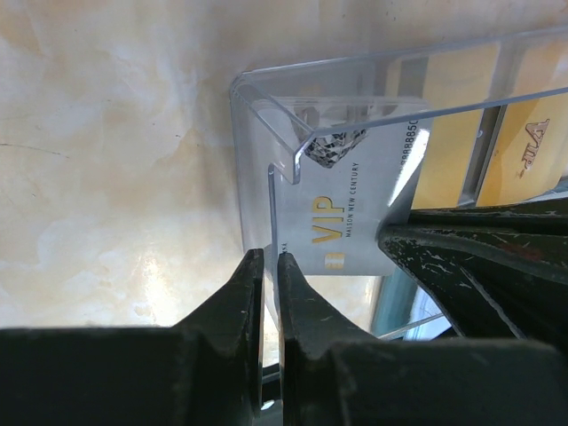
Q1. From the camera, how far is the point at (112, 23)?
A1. 0.114 metres

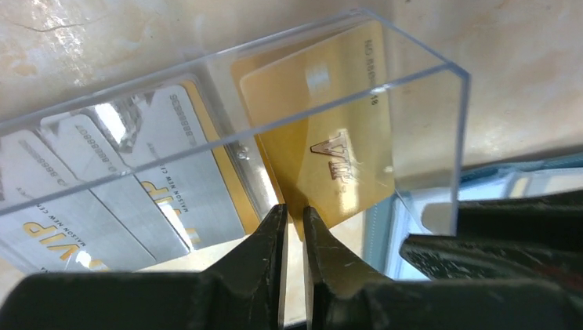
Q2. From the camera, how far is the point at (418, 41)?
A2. 0.138 metres

